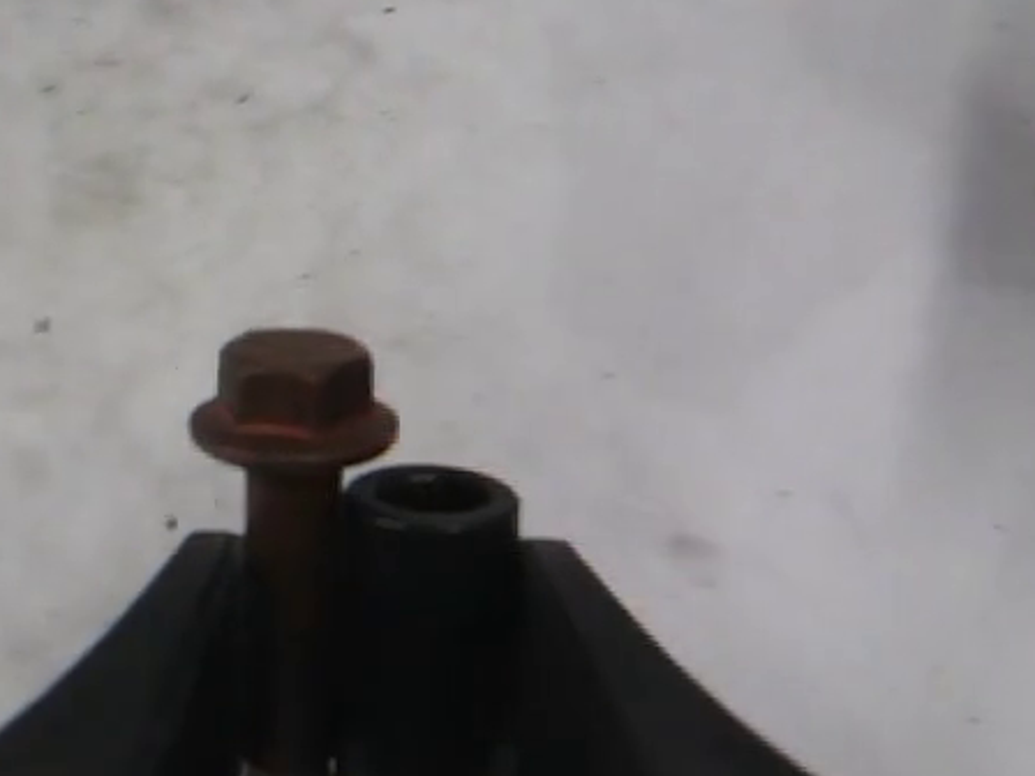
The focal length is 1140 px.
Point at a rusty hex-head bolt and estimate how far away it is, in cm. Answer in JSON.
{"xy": [296, 405], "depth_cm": 10.8}
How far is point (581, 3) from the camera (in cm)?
27.0
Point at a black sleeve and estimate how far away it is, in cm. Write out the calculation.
Pixel: (426, 650)
Edge pixels: (344, 652), (517, 660)
Apparent size = sqrt((517 - 344)^2 + (660 - 652)^2) = 173 px
True size ≈ 1.7 cm
Distance = focal length * true size / apparent size = 1140 * 1.7 / 173 = 11.2 cm
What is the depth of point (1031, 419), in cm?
21.9
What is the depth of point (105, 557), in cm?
20.0
